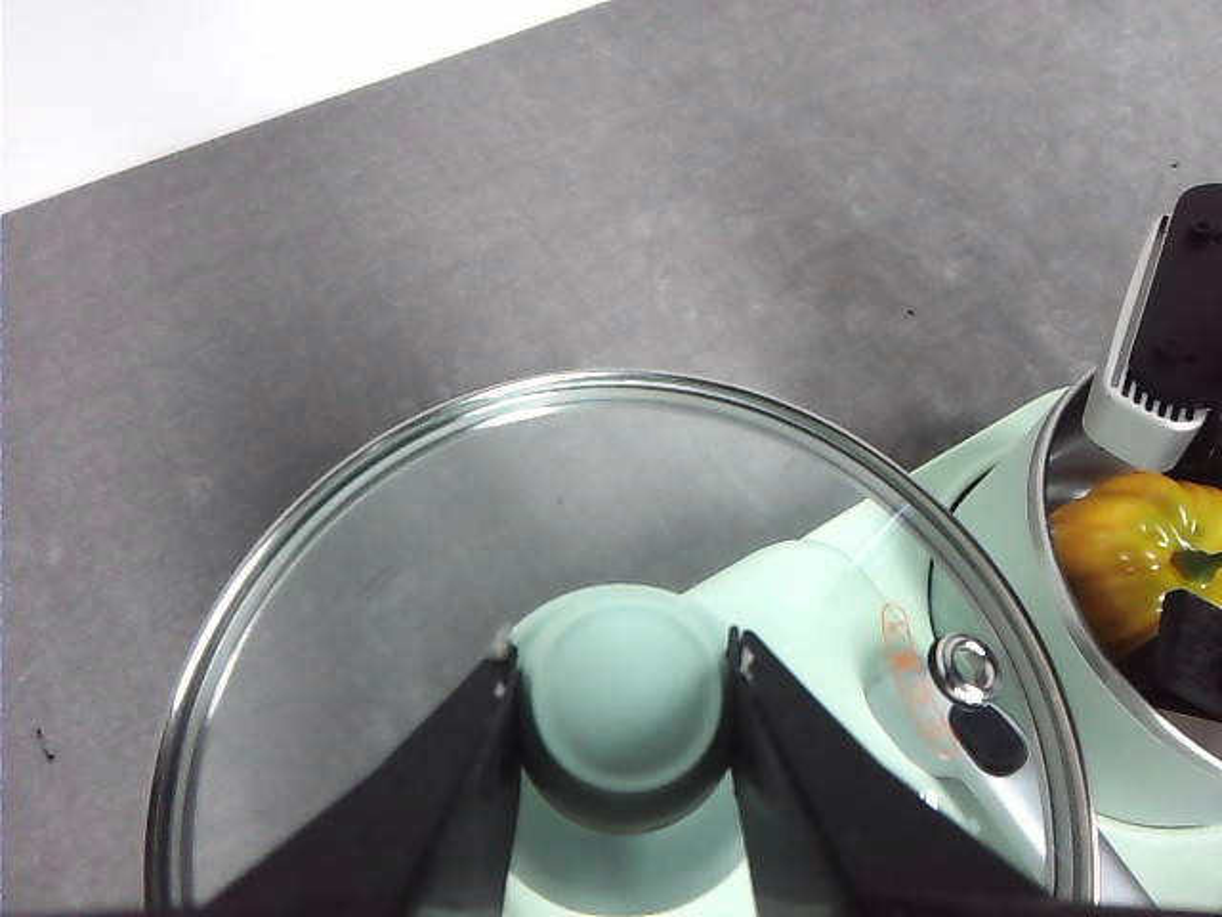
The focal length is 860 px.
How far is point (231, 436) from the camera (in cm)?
41.3
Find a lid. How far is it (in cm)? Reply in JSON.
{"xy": [829, 549], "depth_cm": 16.3}
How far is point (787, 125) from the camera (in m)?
0.532
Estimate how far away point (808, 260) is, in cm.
48.8
